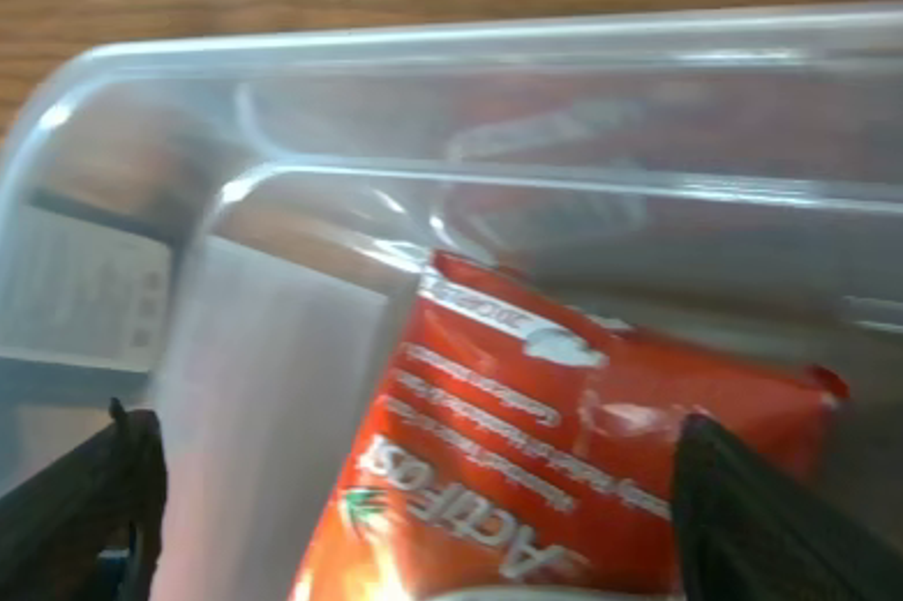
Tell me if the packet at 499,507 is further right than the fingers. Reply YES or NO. YES
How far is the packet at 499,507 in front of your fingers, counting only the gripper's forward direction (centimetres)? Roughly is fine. ~1 cm
